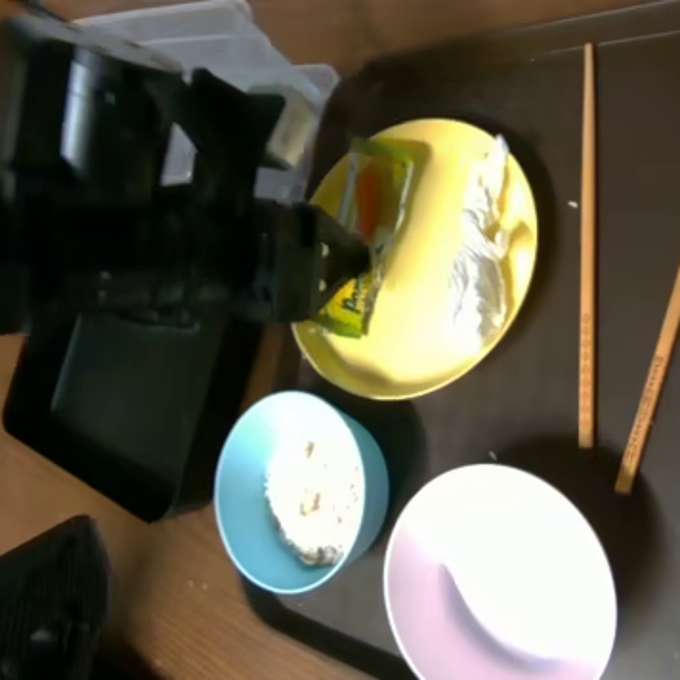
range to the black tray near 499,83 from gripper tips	37 cm
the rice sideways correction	left 5 cm
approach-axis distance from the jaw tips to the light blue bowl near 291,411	27 cm
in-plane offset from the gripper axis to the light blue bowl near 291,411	left 7 cm, down 14 cm
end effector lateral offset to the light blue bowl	left 7 cm
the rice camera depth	41 cm
